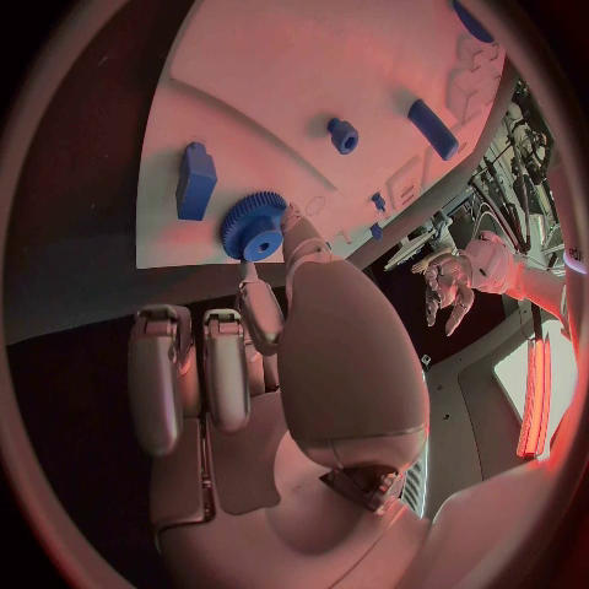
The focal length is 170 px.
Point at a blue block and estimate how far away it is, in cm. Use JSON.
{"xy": [195, 180], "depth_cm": 5.4}
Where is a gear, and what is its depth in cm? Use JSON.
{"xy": [254, 226], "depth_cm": 11.5}
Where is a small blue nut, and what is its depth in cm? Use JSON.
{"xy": [342, 134], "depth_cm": 6.5}
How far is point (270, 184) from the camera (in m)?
0.11
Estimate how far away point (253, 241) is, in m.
0.12
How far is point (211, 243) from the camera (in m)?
0.13
